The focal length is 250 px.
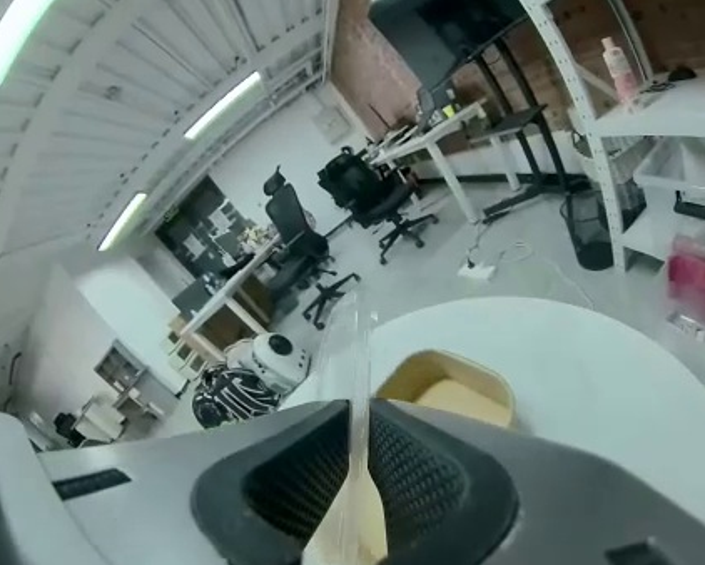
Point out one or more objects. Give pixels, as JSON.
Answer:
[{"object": "clear lid", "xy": [361, 343]}]

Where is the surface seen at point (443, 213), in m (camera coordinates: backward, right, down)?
(-2.247, 0.852, -0.650)

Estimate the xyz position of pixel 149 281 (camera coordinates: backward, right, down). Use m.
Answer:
(-3.844, -3.602, -0.002)

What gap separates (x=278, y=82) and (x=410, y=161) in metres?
2.437

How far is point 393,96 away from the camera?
260.0 cm

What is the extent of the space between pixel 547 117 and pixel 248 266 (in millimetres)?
2747

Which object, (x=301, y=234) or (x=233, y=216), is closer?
(x=301, y=234)

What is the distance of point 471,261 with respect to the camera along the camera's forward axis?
1368mm

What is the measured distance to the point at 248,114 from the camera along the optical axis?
148.08 inches

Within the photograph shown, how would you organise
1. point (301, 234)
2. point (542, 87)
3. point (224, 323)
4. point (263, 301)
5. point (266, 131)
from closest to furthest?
point (542, 87) → point (301, 234) → point (224, 323) → point (263, 301) → point (266, 131)

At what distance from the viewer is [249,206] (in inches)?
176.31

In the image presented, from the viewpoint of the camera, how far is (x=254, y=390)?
1.481m

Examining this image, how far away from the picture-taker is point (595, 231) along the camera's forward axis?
74.5 centimetres

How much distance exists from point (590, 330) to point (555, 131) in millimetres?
1739

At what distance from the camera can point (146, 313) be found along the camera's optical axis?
3.462 meters

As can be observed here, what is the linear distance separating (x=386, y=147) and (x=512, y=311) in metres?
2.924

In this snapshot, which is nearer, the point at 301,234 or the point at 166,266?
the point at 301,234

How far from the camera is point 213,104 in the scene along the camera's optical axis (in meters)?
2.419
